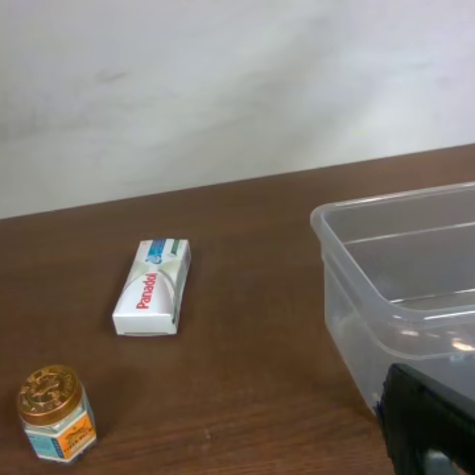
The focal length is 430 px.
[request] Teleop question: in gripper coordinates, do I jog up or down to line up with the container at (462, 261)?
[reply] down
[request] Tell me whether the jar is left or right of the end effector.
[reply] left
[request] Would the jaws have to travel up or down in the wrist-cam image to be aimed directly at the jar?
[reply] down
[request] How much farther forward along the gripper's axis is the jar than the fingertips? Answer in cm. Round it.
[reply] 11 centimeters
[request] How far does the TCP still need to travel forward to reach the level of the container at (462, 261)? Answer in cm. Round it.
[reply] 23 centimeters
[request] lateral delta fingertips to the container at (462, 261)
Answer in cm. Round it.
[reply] 23 centimeters to the right
